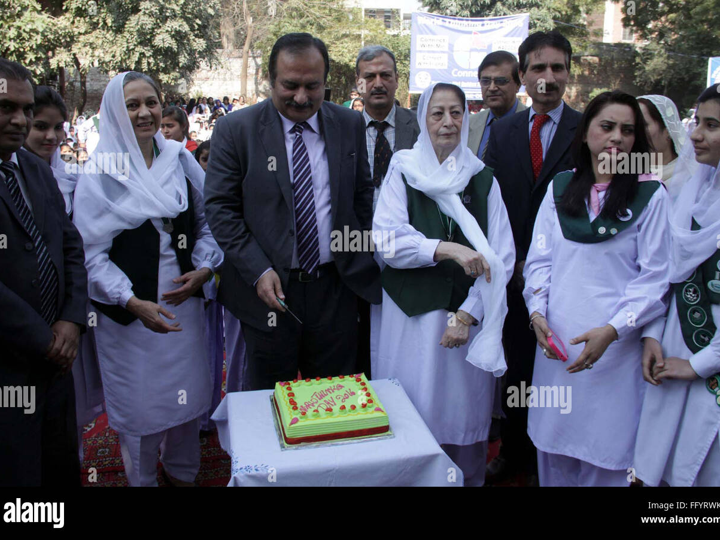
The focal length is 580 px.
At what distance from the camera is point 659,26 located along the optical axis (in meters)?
23.5

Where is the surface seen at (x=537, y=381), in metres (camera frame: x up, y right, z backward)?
(-0.49, 0.79, -2.58)

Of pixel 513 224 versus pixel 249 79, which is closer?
pixel 513 224

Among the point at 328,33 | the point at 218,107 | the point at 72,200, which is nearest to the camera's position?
the point at 72,200

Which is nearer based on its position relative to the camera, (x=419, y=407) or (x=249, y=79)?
(x=419, y=407)

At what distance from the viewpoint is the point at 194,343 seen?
2887 millimetres

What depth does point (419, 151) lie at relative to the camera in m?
2.69

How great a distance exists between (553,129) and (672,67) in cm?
2415

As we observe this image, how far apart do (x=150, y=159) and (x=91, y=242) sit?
50 cm

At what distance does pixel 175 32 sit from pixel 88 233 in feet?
52.7

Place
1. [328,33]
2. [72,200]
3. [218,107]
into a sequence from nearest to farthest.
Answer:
[72,200] → [218,107] → [328,33]

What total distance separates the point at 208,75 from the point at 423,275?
2958 centimetres

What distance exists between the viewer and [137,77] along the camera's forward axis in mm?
2812

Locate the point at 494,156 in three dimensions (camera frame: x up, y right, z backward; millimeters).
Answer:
(635, 755, -3254)

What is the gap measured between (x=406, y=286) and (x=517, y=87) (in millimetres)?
2147

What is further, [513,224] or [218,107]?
[218,107]

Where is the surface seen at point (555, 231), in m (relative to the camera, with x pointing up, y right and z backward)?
(0.16, 0.83, -2.48)

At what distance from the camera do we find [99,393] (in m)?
3.18

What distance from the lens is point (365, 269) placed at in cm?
275

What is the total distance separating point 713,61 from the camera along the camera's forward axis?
588 inches

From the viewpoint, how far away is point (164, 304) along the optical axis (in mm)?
2795

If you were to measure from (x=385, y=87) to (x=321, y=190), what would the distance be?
1.11m

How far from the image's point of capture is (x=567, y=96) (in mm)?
27672
